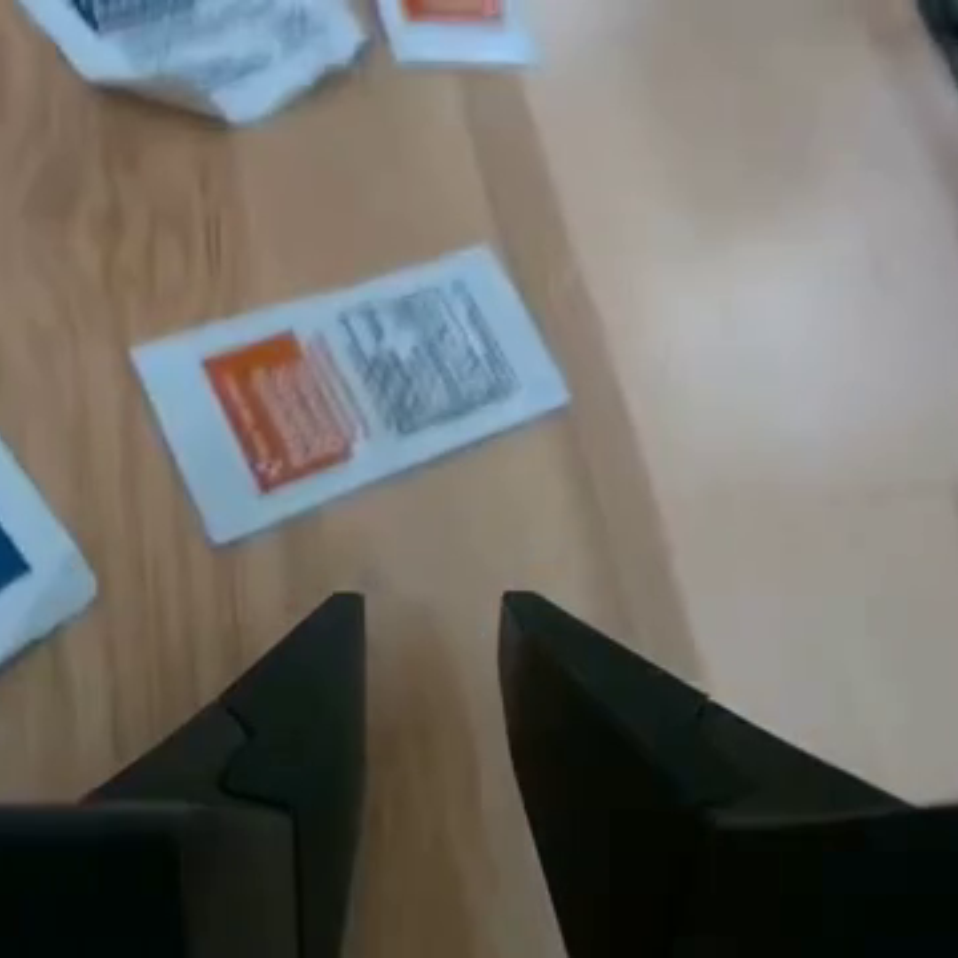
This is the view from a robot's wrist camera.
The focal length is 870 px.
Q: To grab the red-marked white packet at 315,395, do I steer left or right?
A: Left, no doubt.
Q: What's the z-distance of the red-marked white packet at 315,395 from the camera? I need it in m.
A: Somewhere near 0.128 metres.
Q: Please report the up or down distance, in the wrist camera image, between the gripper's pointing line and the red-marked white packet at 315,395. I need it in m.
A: Go 0.024 metres up.
